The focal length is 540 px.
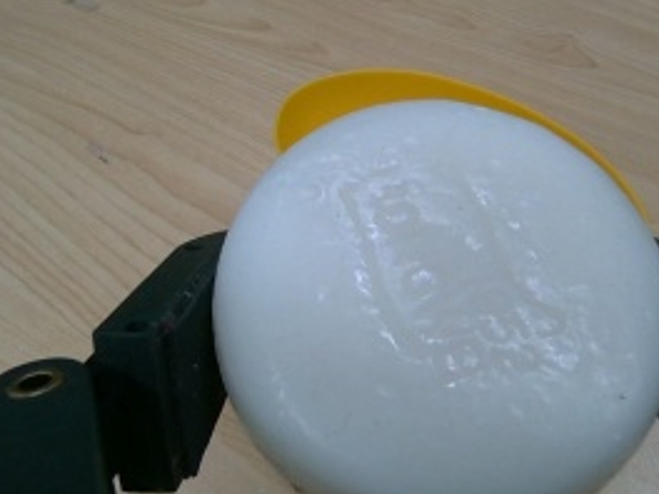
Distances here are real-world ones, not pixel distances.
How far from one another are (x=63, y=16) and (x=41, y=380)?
0.322 m

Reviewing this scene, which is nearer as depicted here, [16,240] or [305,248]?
[305,248]

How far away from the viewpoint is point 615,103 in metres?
0.249

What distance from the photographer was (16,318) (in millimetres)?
221

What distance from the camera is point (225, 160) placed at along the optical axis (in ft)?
0.832

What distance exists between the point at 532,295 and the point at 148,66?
28.3 centimetres

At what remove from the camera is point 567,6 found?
0.292m

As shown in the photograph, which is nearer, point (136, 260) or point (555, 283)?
point (555, 283)

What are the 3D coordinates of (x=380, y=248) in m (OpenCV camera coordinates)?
(0.006, 0.000, 0.064)

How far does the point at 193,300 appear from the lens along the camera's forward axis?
0.076 meters

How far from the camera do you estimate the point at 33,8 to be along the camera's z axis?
33.5 cm

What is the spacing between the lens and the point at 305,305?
63 mm

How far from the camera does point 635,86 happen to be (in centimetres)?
25.3

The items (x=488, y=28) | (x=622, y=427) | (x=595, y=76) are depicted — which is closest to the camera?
(x=622, y=427)

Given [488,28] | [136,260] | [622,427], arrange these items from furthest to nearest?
[488,28] → [136,260] → [622,427]

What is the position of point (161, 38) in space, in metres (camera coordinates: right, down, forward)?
(-0.092, -0.115, 0.308)

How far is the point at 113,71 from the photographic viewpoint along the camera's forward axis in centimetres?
29.6

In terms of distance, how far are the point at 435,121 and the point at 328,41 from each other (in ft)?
0.792

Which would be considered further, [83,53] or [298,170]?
[83,53]

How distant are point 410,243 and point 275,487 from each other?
0.139 m

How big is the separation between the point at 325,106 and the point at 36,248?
13.8 centimetres

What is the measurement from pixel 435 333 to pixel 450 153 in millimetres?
23

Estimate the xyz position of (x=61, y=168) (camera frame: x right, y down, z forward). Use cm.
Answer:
(-12.3, -3.6, 26.2)
